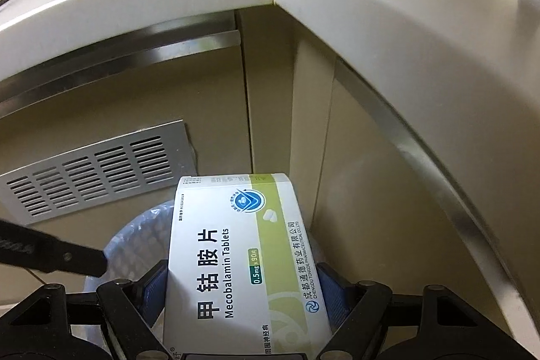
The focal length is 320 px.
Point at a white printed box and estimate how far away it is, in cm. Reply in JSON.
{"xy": [243, 283], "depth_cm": 12.5}
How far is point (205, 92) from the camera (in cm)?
26.2
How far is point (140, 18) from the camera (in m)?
0.179
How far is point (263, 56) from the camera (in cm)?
24.8
